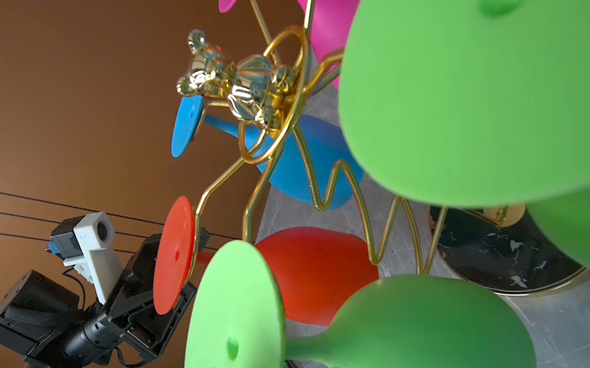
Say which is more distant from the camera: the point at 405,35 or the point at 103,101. point at 103,101
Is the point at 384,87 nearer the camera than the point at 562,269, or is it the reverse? point at 384,87
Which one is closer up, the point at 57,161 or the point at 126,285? point at 126,285
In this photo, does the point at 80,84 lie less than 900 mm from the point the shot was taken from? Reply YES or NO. YES
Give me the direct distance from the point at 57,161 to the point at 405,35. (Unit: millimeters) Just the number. 695
